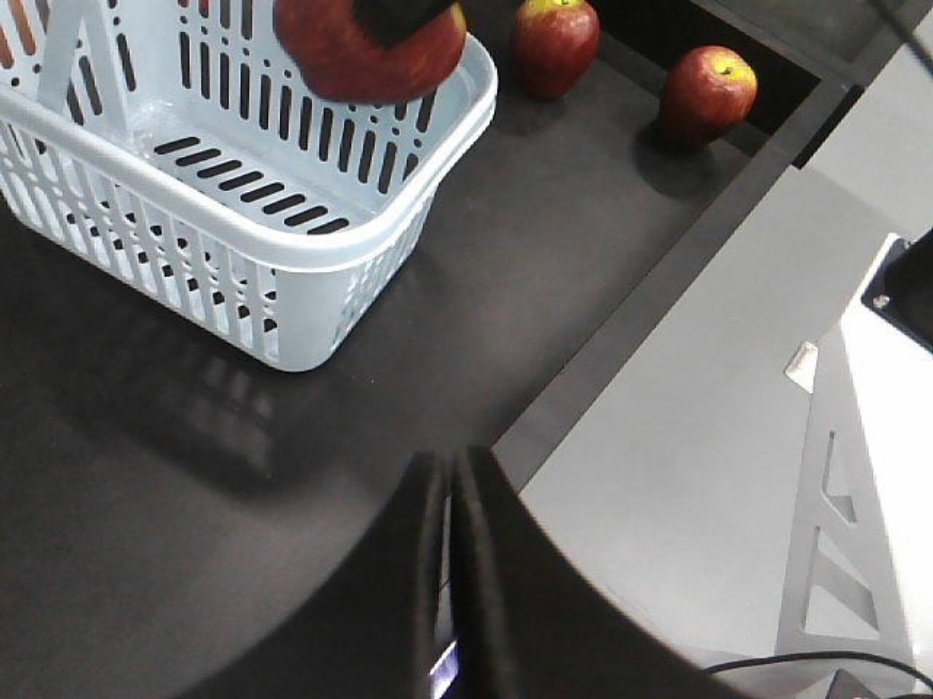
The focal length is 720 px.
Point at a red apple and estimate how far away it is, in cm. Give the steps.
Position in the image: (710, 88)
Edge pixels: (673, 67), (732, 127)
Size in pixels = √((732 - 673)² + (127 - 67)²) = 84 px
True size ≈ 7.1 cm
Depth = focal length · true size / size in pixels = 720 · 7.1 / 84 = 60.9 cm
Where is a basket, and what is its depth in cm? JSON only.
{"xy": [169, 149], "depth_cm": 51.8}
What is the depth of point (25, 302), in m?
0.43
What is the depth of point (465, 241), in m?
0.54
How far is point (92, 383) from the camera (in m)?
0.41
